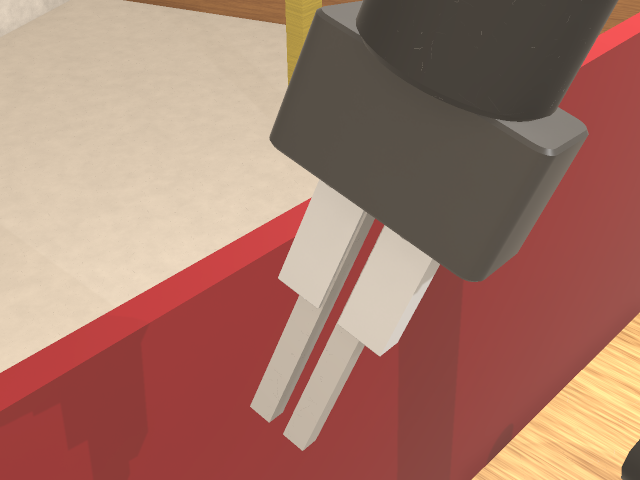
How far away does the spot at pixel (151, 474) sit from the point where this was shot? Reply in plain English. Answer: Maybe 0.436 m.
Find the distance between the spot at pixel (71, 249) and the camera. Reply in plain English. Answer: The camera is 2.463 m from the spot at pixel (71, 249).
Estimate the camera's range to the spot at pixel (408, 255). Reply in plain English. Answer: Somewhere near 0.319 m.
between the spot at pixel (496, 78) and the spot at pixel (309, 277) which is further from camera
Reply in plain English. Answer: The more distant is the spot at pixel (309, 277).
